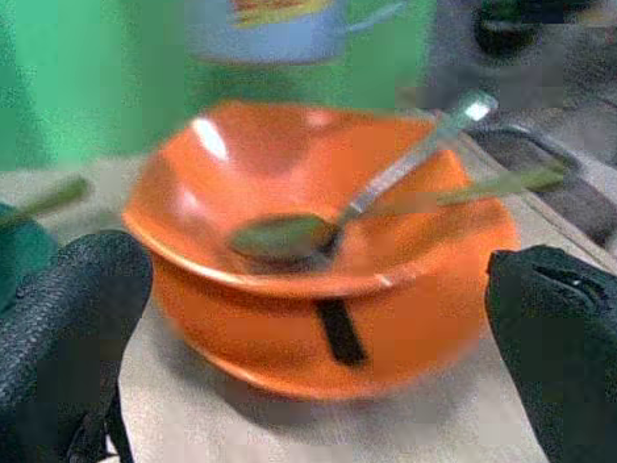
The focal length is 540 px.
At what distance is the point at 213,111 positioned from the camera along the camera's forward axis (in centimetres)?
33.9

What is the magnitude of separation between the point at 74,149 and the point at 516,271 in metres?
0.396

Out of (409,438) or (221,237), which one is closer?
(409,438)

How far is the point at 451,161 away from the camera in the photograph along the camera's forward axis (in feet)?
1.010

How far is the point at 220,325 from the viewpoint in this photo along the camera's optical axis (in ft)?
0.886

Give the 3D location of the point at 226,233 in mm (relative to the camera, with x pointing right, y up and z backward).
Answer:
(-49, -1, -316)

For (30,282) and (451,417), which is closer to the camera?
(30,282)

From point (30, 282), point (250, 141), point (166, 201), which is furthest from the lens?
point (250, 141)

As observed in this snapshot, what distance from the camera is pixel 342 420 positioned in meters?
0.244

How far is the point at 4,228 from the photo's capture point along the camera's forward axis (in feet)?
1.002

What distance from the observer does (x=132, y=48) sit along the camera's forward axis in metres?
0.379

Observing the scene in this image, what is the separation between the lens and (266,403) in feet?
0.818

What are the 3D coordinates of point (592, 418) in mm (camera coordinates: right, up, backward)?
(37, -25, -74)

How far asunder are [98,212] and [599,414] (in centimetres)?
35.5

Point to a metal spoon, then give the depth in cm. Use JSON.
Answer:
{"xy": [384, 179], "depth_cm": 31.7}

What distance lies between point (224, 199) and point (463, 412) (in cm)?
17.8

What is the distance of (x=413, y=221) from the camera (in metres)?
0.296

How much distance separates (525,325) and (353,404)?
173mm
